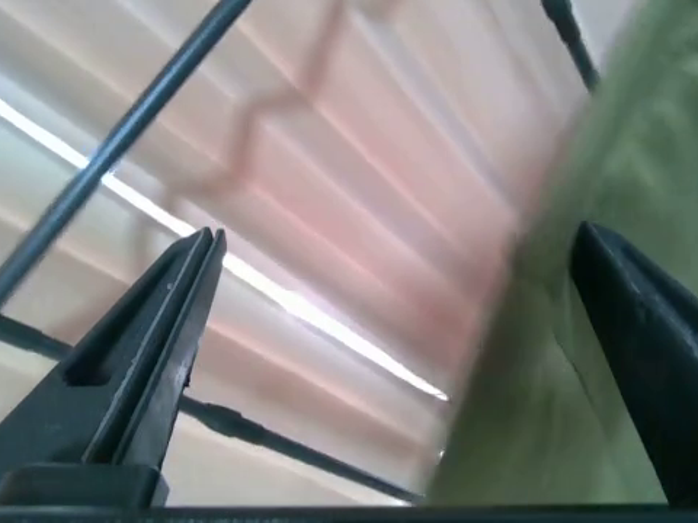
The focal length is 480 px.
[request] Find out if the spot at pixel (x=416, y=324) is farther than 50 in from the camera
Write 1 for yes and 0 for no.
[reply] 0
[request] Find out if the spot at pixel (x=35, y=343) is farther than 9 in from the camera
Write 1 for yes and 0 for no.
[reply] 1
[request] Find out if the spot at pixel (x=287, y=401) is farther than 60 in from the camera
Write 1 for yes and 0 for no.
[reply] 0
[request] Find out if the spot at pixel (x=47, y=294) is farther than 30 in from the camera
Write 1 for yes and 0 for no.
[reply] 0
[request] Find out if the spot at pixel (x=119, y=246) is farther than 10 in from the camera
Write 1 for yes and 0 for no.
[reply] 1
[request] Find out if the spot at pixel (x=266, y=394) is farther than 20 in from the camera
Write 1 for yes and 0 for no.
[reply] 1
